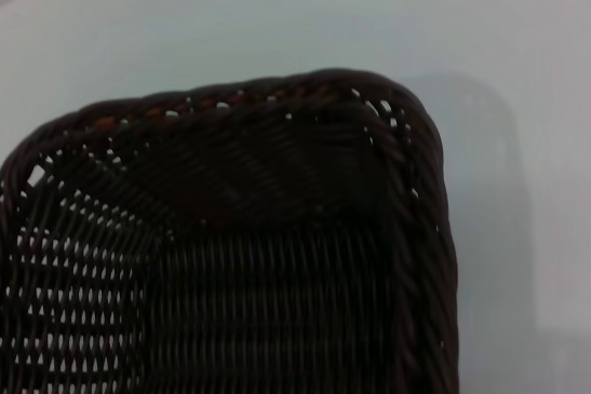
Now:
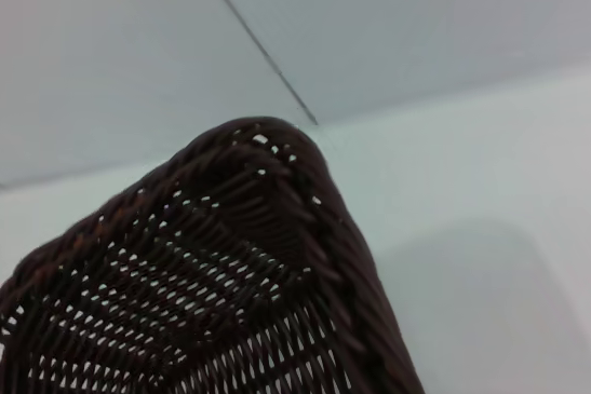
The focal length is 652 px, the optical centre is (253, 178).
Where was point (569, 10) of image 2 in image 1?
out of view
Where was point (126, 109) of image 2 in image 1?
out of view
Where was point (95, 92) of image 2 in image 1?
out of view
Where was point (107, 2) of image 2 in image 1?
out of view
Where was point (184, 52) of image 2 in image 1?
out of view
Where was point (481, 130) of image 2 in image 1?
out of view
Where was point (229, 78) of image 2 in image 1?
out of view
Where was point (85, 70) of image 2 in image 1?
out of view
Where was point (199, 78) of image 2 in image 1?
out of view
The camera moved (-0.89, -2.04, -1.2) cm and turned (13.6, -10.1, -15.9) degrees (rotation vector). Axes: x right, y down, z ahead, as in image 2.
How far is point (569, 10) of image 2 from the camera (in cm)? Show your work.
In image 1: out of view, so can't triangulate
Depth by eye ≈ 37.2 cm
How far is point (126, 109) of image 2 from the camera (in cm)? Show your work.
In image 1: out of view, so can't triangulate
Depth by eye ≈ 54.4 cm
